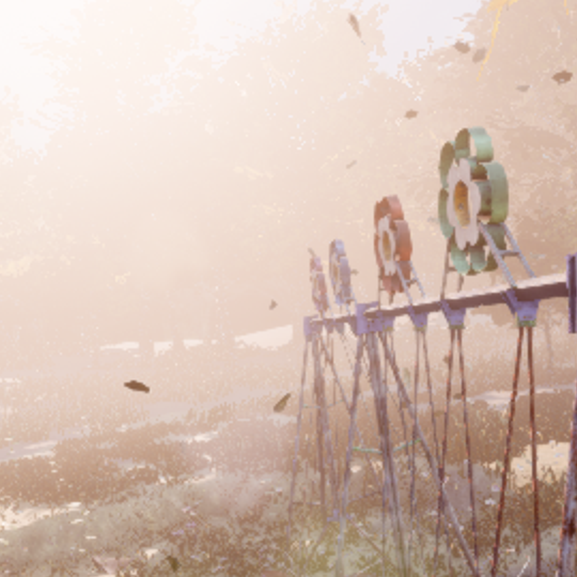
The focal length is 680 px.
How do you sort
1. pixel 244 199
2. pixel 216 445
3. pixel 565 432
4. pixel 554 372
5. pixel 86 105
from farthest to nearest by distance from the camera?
pixel 86 105
pixel 244 199
pixel 554 372
pixel 216 445
pixel 565 432

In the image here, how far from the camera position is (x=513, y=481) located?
19113 millimetres

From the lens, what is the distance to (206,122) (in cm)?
6955

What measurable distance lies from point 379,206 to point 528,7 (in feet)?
155

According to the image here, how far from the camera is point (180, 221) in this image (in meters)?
61.2

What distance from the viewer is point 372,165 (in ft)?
215

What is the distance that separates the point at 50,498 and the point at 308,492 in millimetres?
9072

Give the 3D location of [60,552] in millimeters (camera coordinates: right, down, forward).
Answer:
(-6860, 7921, 19252)

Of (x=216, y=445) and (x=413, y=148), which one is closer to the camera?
(x=216, y=445)

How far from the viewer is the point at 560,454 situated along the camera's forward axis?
20.5 metres

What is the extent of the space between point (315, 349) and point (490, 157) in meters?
10.8

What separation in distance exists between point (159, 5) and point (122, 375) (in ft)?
126

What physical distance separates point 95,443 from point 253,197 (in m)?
35.7

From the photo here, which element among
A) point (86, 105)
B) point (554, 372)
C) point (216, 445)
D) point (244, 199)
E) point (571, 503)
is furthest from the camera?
point (86, 105)

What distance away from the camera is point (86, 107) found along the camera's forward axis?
72.7 metres

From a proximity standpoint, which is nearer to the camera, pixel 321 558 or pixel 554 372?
pixel 321 558

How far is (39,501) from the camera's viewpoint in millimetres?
22427

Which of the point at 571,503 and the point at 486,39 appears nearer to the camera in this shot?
the point at 571,503

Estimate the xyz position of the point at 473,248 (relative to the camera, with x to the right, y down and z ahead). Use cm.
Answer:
(142, -29, 572)

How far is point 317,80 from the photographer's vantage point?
227ft

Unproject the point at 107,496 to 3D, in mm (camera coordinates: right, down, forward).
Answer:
(-6344, 7263, 22696)

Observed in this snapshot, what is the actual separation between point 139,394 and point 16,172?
28533 mm

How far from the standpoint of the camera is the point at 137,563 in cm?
1838
